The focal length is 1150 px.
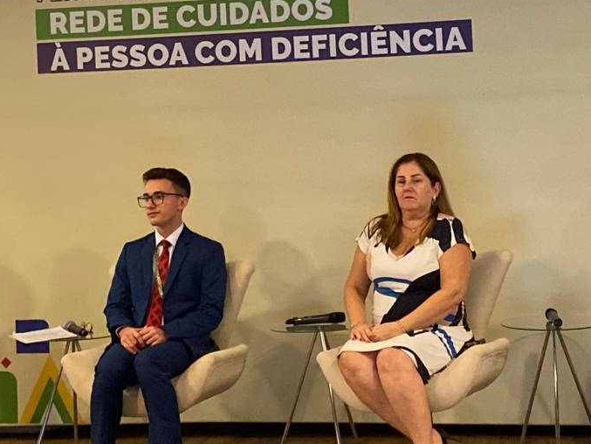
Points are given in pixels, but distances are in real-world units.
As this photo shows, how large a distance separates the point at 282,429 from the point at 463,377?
1.57 metres

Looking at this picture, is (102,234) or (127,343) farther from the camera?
(102,234)

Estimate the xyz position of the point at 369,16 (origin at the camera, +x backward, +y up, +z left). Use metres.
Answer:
(-5.50, 0.98, -0.36)

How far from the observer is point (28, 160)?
578 centimetres

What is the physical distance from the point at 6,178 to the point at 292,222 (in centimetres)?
148

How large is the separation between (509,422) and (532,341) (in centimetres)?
39

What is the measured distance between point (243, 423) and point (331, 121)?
155cm

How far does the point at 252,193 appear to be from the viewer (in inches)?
221

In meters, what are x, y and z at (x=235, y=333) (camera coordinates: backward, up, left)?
(-5.68, -0.55, 0.30)

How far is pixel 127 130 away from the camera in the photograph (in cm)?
570

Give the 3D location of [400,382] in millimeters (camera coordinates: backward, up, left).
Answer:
(-4307, -593, -388)

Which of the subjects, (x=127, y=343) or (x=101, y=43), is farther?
(x=101, y=43)

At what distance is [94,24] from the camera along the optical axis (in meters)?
5.71

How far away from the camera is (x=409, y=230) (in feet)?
15.3

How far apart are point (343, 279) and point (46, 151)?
5.31 feet

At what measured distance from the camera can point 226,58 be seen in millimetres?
5621

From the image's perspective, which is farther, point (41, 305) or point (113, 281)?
point (41, 305)

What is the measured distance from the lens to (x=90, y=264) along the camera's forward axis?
5.75m

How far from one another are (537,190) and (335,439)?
1.52 m

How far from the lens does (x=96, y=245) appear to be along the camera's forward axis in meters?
5.74

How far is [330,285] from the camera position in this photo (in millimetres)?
5566
